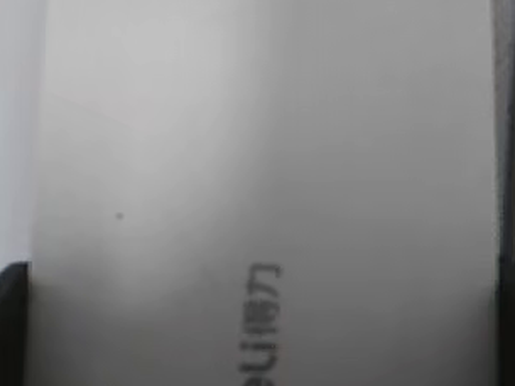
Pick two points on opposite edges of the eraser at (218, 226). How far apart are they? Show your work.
True size ~ 5.8 cm
Opposite edges: (34, 226), (497, 226)
Size in pixels = 497 - 34 = 463 px
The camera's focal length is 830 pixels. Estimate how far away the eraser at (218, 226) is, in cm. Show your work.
Depth = focal length * true size / size in pixels = 830 * 5.8 / 463 = 10.4 cm
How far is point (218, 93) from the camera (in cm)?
10.6
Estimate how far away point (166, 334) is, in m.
0.101
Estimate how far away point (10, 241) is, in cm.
18.9
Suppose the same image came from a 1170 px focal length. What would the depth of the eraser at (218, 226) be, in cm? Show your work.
Depth = focal length * true size / size in pixels = 1170 * 5.8 / 463 = 14.7 cm
